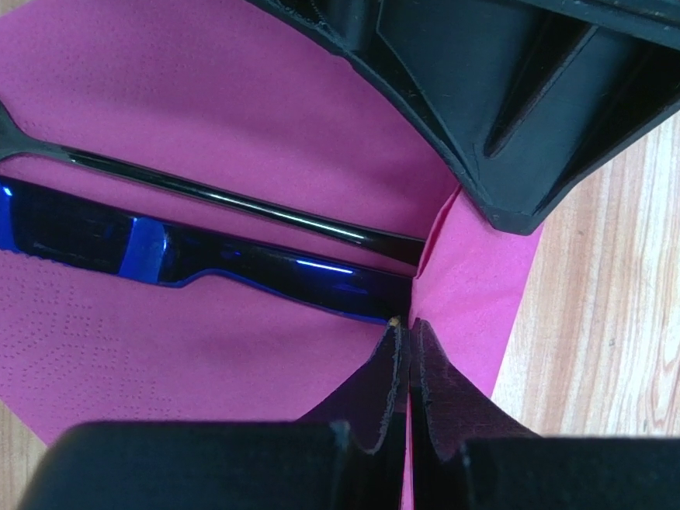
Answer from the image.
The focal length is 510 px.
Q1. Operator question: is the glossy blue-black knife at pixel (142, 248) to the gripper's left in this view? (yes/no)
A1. Yes

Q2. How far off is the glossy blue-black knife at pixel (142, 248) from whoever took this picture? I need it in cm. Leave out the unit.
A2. 14.2

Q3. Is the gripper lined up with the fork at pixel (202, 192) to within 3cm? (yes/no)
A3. No

